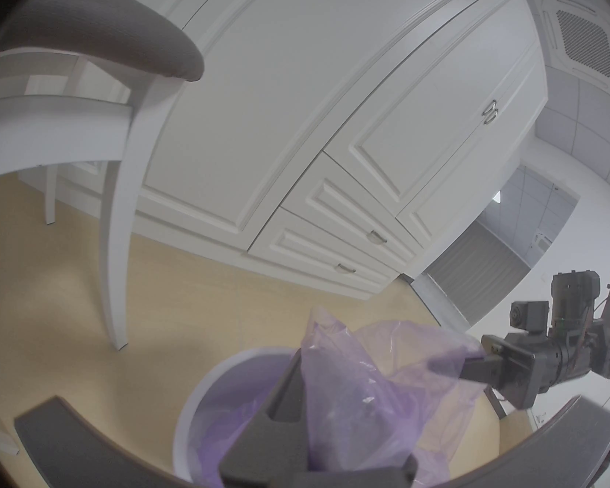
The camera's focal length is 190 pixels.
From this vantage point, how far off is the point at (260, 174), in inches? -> 17 inches.
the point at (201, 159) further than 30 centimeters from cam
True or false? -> True.
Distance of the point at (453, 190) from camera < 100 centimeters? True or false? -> True.
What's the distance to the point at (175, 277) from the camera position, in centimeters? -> 44 centimeters.
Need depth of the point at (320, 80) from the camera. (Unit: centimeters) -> 33 centimeters.
